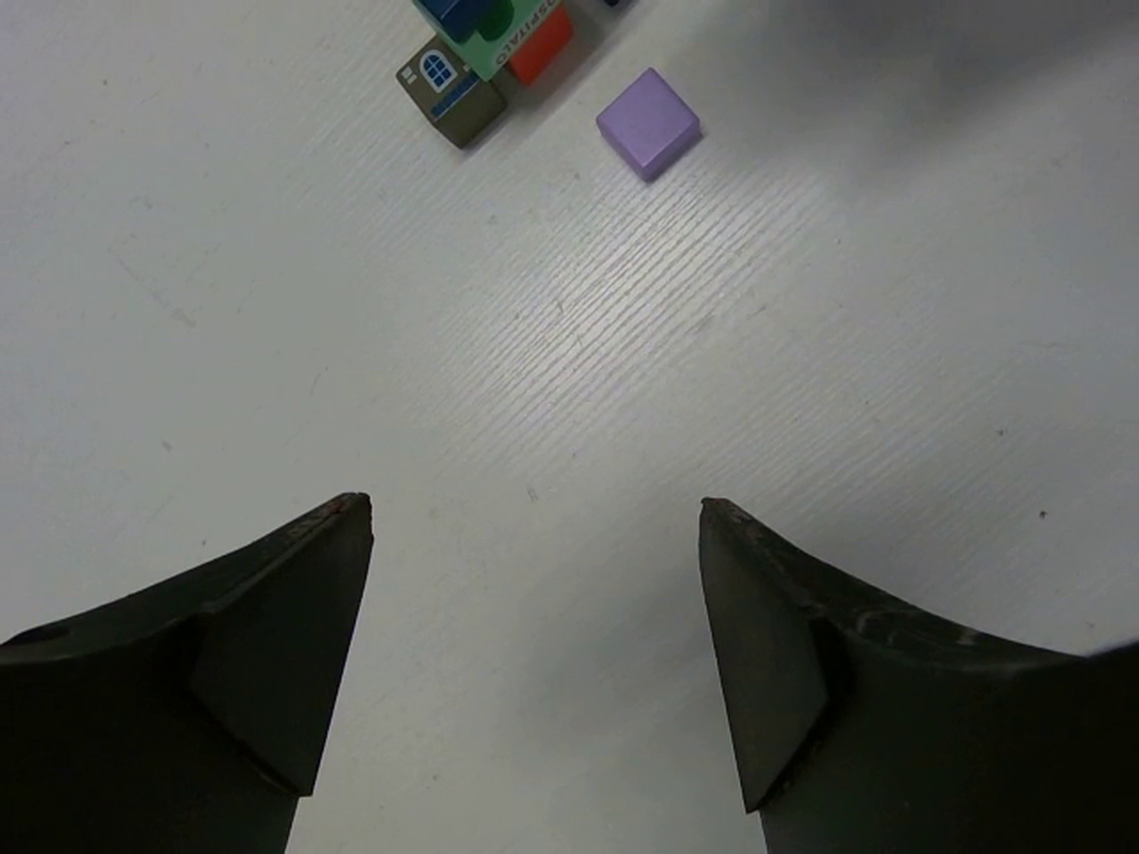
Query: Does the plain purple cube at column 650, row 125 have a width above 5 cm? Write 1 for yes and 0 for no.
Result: 0
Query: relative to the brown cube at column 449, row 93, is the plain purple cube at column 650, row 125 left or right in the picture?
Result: Right
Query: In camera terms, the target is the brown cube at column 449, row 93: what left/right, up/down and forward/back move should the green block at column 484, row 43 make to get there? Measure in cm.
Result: 1.7 cm to the left; 0.6 cm down; 2.5 cm forward
